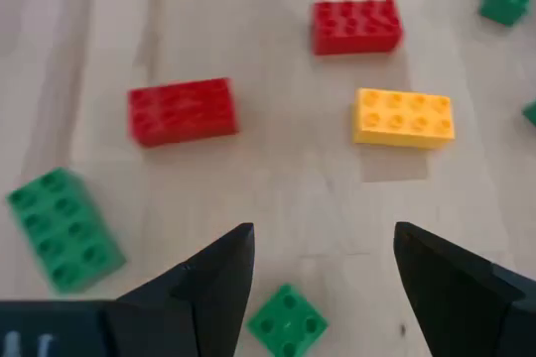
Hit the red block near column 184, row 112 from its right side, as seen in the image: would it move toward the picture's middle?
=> No.
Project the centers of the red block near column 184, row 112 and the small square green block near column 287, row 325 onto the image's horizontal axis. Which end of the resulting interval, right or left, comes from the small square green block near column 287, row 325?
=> Right.
